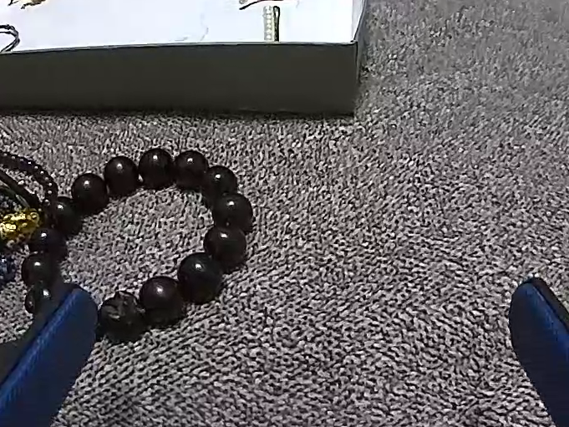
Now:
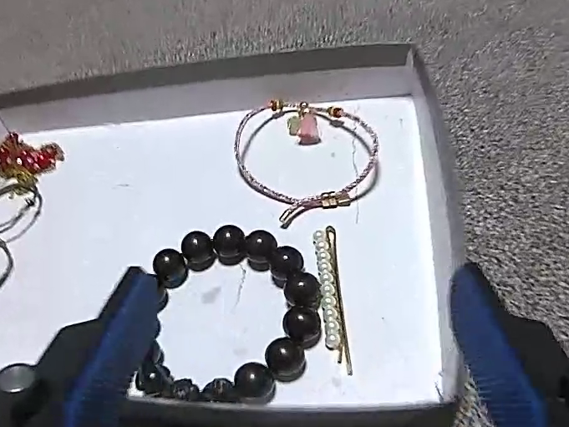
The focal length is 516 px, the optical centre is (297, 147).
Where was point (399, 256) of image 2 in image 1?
[326, 25]
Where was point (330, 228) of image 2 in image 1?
[276, 7]
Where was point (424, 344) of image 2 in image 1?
hidden
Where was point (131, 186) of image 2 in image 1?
out of view
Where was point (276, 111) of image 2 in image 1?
out of view
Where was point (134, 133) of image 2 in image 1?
out of view
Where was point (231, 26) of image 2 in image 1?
out of view
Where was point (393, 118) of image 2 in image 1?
out of view
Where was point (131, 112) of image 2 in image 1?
out of view
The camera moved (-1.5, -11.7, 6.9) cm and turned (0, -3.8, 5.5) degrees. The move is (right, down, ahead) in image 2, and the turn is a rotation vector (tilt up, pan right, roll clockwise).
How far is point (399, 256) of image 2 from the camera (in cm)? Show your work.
Same point in image 1: (326, 25)
Lens distortion: small
Corrected for the turn = (326, 25) rotated by (0, 3.8, -5.5) degrees = (349, 20)
Disparity in y = 20 - 256 = -236 px
Pixels from centre = 20 - 147 = -127 px
Depth = (focal length * move down - pixels from centre * move ahead) / disparity = (516 * (-11.7) - (-127) * 6.9) / (-236) = (-6037.2 - (-876.3)) / (-236) = -5160.9 / (-236) = 21.9 cm
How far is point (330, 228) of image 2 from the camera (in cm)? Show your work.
Same point in image 1: (276, 7)
Lens distortion: small
Corrected for the turn = (276, 7) rotated by (0, 3.8, -5.5) degrees = (297, 8)
Disparity in y = 8 - 228 = -220 px
Pixels from centre = 8 - 147 = -139 px
Depth = (focal length * move down - pixels from centre * move ahead) / disparity = (516 * (-11.7) - (-139) * 6.9) / (-220) = (-6037.2 - (-959.1)) / (-220) = -5078.1 / (-220) = 23.1 cm
